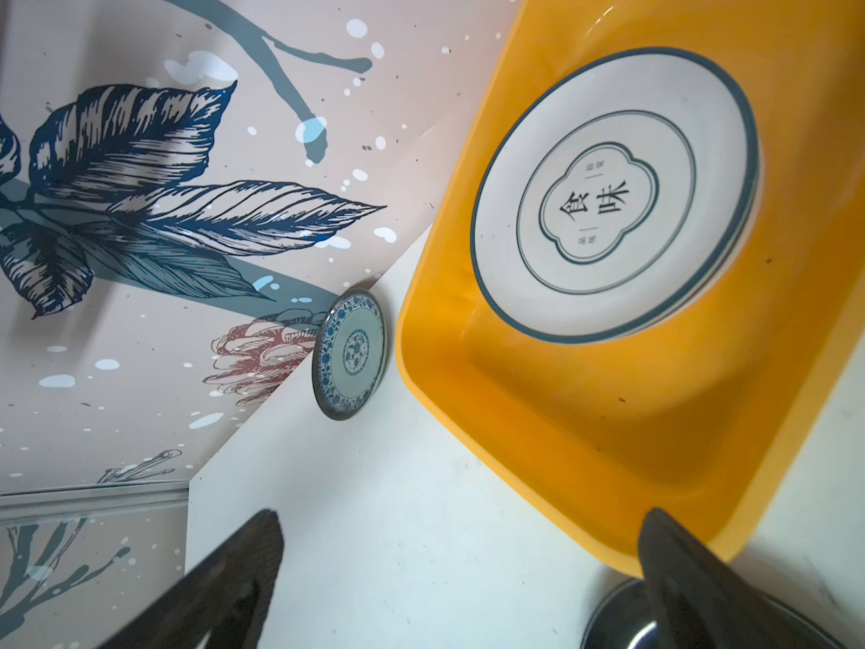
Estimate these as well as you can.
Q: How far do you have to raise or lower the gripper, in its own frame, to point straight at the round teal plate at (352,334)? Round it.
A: You'd move 14cm down.
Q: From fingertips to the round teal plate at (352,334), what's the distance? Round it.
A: Distance is 40cm.
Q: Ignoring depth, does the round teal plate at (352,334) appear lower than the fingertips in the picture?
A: No.
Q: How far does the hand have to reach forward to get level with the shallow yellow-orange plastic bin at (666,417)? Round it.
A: 11cm more.
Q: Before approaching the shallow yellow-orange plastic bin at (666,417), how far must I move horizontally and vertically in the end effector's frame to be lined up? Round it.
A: You'd move 13cm to the right and 6cm down.
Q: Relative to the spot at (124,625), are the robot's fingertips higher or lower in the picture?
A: The robot's fingertips are higher in the picture.
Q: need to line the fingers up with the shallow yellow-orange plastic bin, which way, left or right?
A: Should be right.
